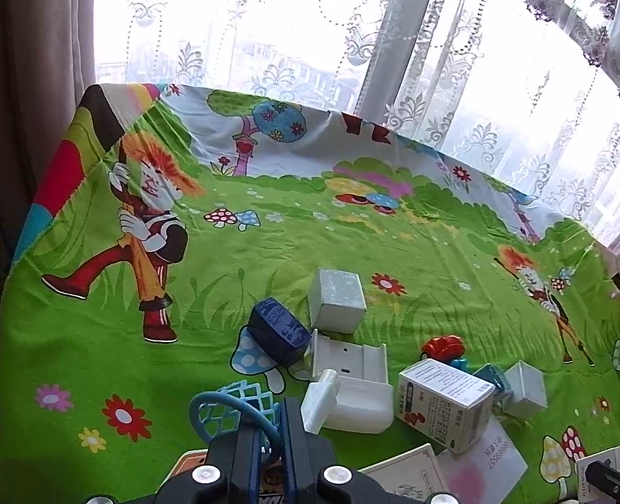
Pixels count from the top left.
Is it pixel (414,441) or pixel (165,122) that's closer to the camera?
Pixel (414,441).

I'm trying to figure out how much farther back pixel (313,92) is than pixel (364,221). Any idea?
20.1 cm.

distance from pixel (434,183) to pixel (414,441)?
49.8 cm.

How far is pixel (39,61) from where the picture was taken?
31.1 cm.

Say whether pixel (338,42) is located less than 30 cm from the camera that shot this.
No.

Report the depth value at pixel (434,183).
62.3 cm.

